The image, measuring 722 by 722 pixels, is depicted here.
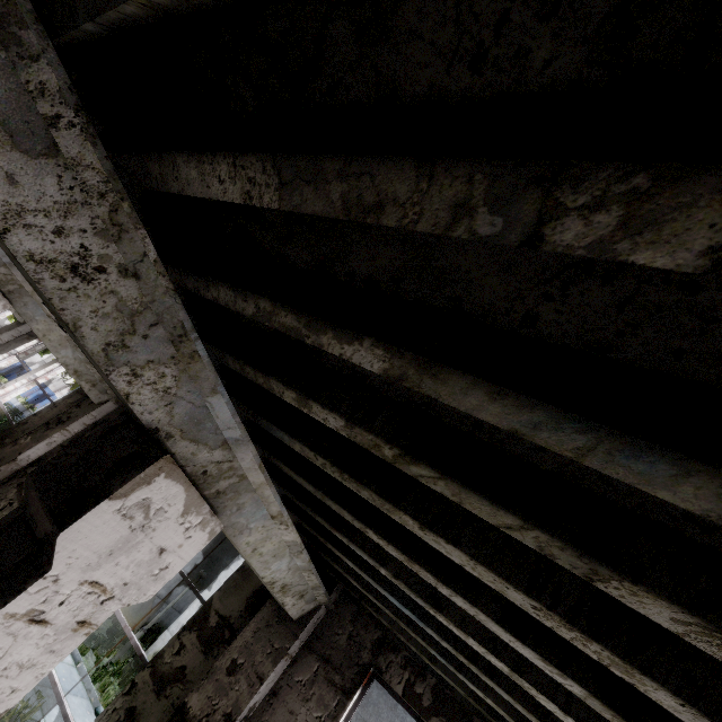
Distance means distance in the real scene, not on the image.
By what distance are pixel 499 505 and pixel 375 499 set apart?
2.77 ft

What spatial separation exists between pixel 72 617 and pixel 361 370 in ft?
6.26

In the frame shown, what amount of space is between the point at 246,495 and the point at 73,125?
2.21 meters

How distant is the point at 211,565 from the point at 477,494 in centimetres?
2045

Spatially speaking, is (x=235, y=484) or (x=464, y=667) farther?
(x=464, y=667)

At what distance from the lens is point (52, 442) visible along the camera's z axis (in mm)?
6805

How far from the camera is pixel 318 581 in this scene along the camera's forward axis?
12.1ft

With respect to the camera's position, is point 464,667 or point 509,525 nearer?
point 509,525

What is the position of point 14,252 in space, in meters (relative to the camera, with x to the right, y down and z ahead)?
(-1.25, -0.39, 1.30)

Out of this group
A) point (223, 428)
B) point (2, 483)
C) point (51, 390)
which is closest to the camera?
point (223, 428)

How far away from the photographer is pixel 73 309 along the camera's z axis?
58.3 inches

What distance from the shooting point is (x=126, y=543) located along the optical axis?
1.90m

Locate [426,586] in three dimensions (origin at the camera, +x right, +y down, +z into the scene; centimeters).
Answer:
(44, 152, 243)

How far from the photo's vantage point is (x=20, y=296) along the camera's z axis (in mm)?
5812

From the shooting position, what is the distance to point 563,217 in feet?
2.05

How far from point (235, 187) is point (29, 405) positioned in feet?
159

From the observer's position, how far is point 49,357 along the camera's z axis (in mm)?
67938

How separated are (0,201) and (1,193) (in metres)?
0.03

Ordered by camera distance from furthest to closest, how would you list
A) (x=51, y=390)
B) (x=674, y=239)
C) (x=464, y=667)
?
1. (x=51, y=390)
2. (x=464, y=667)
3. (x=674, y=239)

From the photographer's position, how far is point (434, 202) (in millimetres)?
761

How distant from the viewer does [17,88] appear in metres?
1.11

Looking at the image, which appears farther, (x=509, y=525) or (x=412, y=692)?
(x=412, y=692)

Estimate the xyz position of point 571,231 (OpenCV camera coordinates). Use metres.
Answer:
(0.37, -0.23, 0.63)
